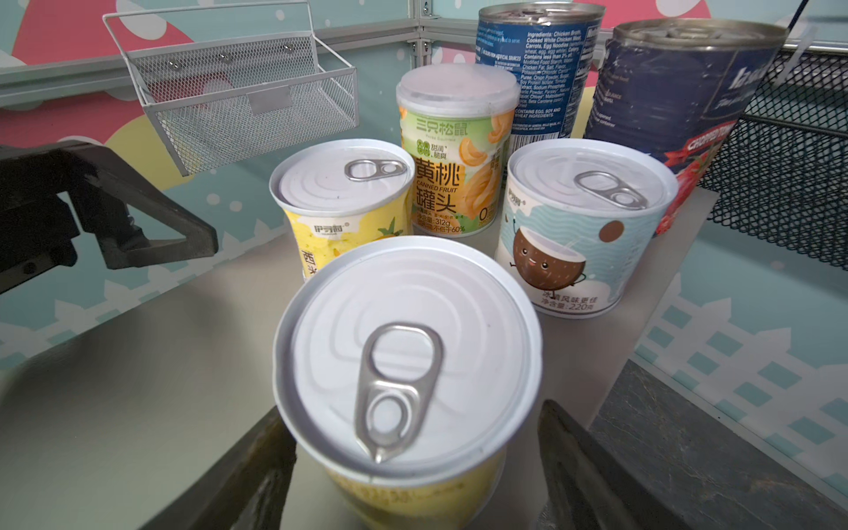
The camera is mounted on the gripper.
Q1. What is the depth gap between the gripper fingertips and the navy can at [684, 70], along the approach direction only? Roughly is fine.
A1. ~10 cm

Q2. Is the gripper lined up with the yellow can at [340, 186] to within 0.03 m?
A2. no

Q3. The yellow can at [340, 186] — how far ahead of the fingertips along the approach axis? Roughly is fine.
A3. ~9 cm

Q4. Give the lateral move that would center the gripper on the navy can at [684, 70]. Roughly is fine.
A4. right 13 cm

